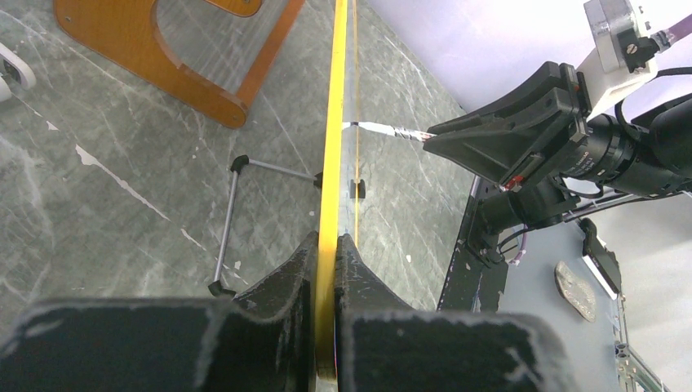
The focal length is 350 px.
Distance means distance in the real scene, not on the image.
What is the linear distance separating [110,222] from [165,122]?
115mm

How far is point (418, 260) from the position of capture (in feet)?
1.642

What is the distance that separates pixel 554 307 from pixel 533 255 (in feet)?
0.343

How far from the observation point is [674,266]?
0.852m

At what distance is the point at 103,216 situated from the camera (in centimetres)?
29.1

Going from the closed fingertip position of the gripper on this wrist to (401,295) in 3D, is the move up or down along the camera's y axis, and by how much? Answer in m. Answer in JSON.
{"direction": "down", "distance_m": 0.109}

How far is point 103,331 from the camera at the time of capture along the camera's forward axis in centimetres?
3.3

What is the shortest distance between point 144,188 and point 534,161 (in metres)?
0.345

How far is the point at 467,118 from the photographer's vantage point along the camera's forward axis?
323mm

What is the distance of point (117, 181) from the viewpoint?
30.8cm

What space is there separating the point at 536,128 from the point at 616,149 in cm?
7.0

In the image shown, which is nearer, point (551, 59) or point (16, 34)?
point (16, 34)

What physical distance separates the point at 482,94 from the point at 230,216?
2.158 feet

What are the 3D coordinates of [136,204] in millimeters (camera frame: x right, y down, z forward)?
(-185, 6, 310)

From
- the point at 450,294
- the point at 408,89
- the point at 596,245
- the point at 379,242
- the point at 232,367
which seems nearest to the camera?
the point at 232,367

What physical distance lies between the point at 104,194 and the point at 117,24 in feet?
0.499

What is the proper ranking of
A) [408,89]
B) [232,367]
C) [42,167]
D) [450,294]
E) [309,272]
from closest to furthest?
[232,367]
[309,272]
[42,167]
[450,294]
[408,89]

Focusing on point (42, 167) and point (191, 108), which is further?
point (191, 108)

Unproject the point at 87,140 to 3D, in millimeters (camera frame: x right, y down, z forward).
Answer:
(-226, -50, 305)

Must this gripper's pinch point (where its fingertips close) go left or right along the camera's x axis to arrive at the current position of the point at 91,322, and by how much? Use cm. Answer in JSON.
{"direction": "left", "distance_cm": 1.8}

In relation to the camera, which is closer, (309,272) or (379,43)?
(309,272)

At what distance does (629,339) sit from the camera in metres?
0.856

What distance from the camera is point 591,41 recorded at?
0.642m

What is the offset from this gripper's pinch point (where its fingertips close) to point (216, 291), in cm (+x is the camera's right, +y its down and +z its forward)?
(-11.0, 6.6, 16.8)

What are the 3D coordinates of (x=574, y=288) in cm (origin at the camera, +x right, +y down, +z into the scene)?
(48.9, 19.2, 74.1)

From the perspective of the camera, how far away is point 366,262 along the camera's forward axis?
0.444 m

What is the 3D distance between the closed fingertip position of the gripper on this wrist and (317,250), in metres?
0.032
